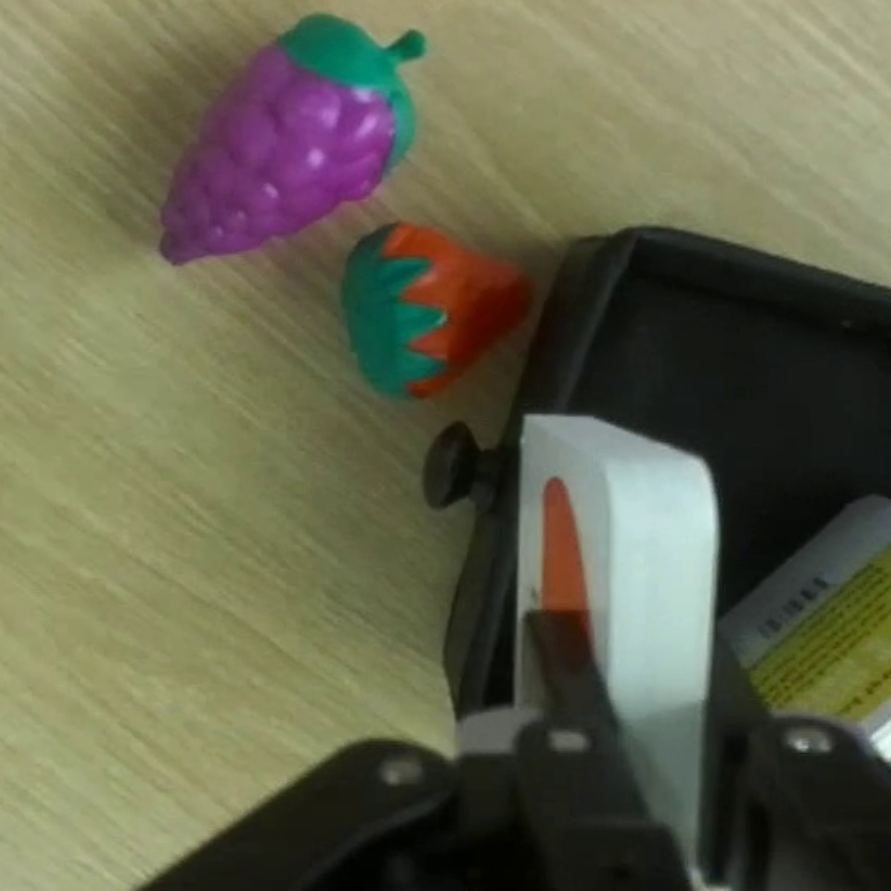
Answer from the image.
Is the purple toy fruit near (311, 121) narrow enough to go between the gripper's fingers at their full opening of 20 mm? Return JSON. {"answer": false}
Consider the black box near (846, 390). Is the purple toy fruit near (311, 121) to its right or its left in the image? Return JSON. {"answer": "left"}
Vertical direction only, in the image: which way is the purple toy fruit near (311, 121) from the black box near (846, 390), up or down? Return JSON. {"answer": "up"}
